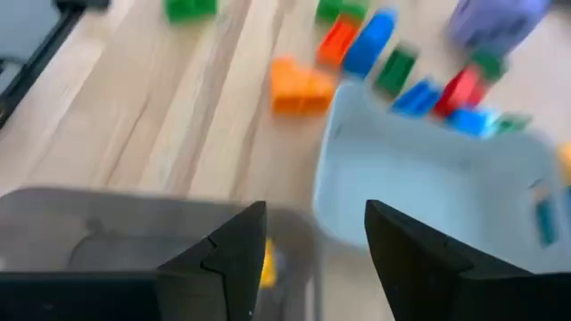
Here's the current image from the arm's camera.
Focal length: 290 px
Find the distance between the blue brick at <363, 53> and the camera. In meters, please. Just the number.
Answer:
0.327
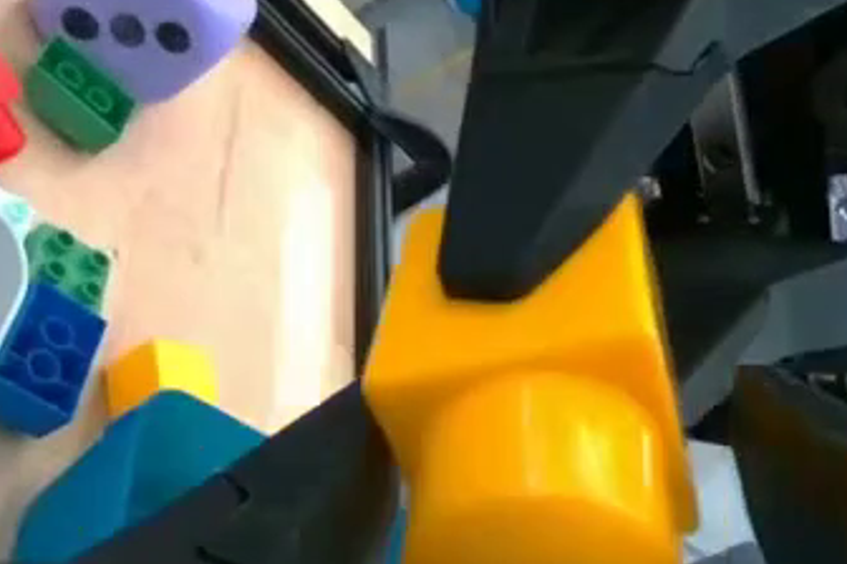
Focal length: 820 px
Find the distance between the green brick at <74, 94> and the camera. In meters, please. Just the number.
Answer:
0.367
